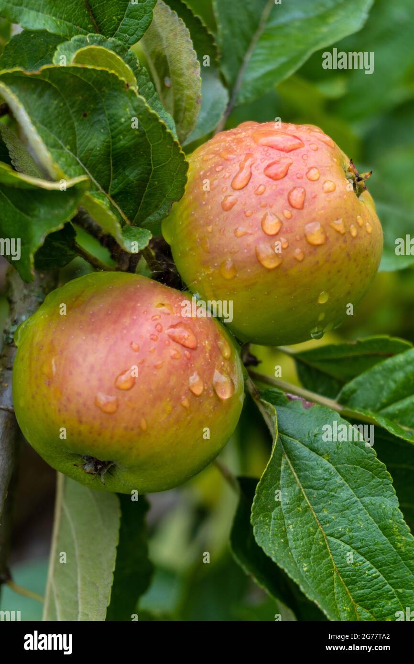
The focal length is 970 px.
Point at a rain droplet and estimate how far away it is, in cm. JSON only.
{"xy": [277, 140], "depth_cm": 28.0}
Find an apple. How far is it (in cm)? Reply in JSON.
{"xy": [124, 384], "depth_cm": 26.2}
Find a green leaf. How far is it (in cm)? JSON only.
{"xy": [264, 562], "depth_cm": 35.0}
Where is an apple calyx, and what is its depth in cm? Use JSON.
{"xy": [95, 466], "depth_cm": 28.1}
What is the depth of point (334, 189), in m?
0.28
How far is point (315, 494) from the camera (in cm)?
30.3
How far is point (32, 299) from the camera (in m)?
0.31
